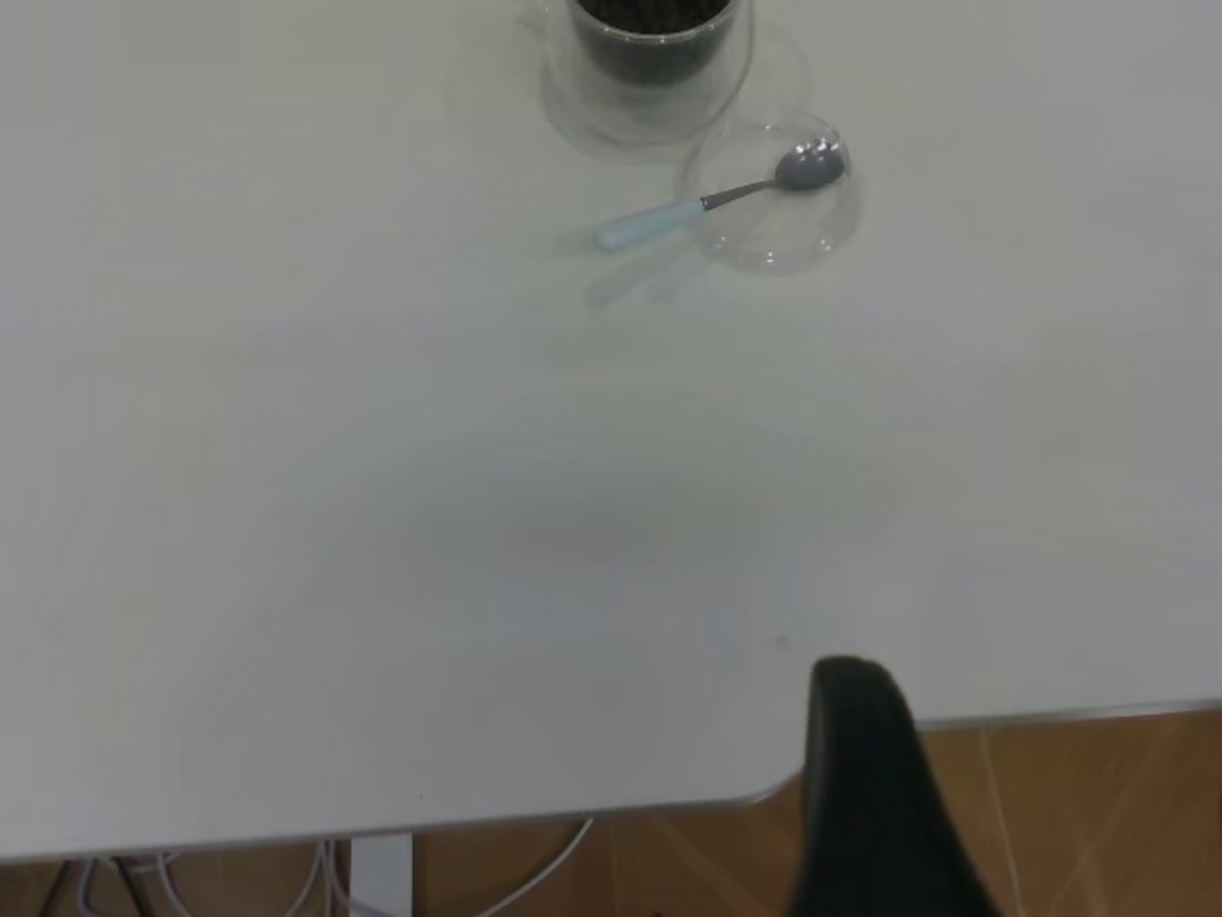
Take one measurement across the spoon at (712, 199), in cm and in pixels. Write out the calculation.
Real size: about 12.9 cm
Opposite edges: (596, 238), (843, 156)
Size in pixels = sqrt((843 - 596)^2 + (238 - 156)^2) = 260 px
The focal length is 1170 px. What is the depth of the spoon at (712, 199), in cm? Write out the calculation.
Depth = focal length * real size / size in pixels = 1170 * 12.9 / 260 = 58.0 cm
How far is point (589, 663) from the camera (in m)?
0.481
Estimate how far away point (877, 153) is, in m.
0.590
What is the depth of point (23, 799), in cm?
45.6
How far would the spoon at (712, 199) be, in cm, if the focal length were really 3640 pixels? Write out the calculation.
Depth = focal length * real size / size in pixels = 3640 * 12.9 / 260 = 180.6 cm
